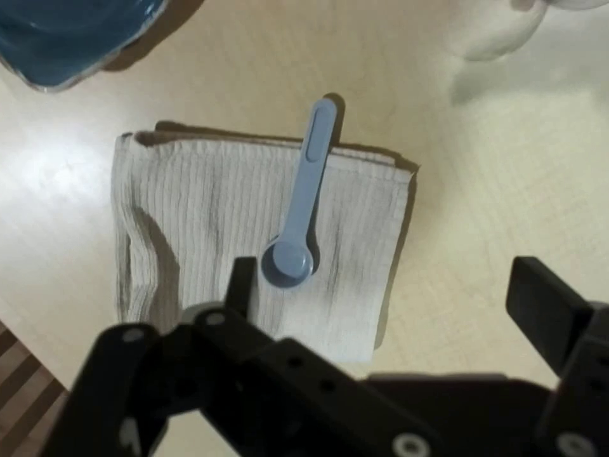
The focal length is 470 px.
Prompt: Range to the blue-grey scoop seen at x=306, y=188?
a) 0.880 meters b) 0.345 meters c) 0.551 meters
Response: b

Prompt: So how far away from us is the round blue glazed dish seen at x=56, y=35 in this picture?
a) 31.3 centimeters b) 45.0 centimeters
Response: a

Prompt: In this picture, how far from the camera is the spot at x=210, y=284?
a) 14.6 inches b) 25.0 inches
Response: a

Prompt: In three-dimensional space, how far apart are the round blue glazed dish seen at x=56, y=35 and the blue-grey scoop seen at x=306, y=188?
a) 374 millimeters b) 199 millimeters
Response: b

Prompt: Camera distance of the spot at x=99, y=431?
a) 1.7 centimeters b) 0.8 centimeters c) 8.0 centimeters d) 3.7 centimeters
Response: c

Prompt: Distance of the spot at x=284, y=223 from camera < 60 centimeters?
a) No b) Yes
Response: b

